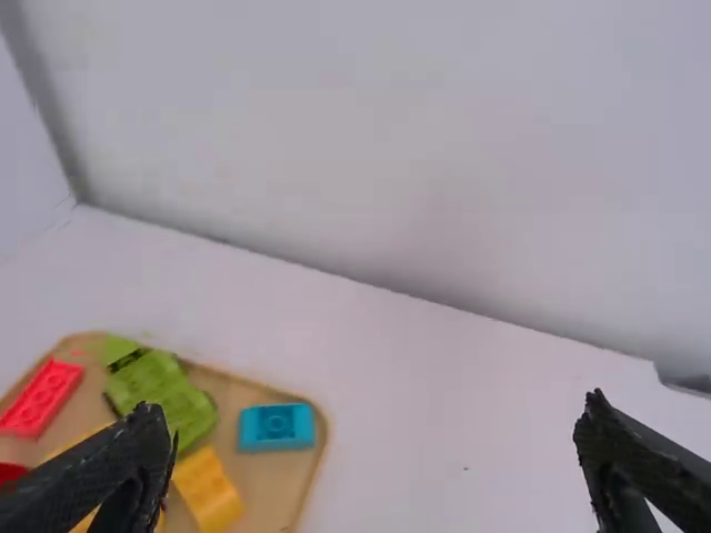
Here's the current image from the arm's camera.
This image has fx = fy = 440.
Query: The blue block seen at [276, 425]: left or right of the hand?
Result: Left
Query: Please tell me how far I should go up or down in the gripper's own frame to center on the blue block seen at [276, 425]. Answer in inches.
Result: Down: 7.8 in
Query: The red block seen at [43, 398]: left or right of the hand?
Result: Left
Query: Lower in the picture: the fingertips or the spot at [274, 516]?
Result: The spot at [274, 516]
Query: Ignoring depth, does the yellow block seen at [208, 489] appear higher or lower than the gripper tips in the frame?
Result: Lower
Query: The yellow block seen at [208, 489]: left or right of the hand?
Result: Left
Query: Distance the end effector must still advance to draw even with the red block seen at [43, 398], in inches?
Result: 8.1 in
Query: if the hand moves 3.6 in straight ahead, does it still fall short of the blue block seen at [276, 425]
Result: Yes
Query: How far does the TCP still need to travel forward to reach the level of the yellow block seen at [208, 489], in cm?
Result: 14.1 cm
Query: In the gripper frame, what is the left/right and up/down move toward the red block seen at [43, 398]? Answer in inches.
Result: Left: 10.7 in; down: 7.2 in
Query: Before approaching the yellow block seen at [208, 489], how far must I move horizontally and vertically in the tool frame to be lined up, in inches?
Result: Left: 4.5 in; down: 8.2 in
